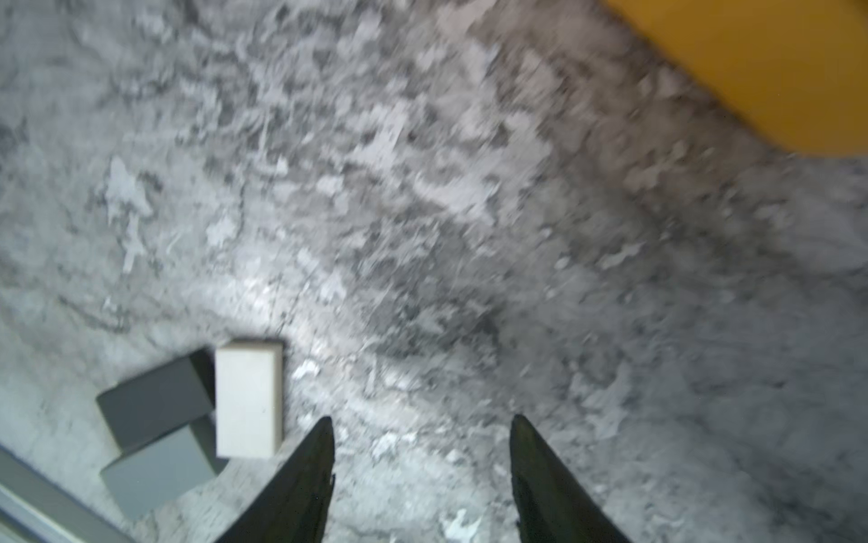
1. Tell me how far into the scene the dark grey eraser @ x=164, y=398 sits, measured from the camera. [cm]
13.1cm
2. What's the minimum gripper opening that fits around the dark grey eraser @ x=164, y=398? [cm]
2.6cm
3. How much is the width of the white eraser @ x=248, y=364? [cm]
2.8cm
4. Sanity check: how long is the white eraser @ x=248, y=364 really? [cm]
4.7cm
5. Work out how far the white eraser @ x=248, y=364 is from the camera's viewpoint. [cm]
13.0cm
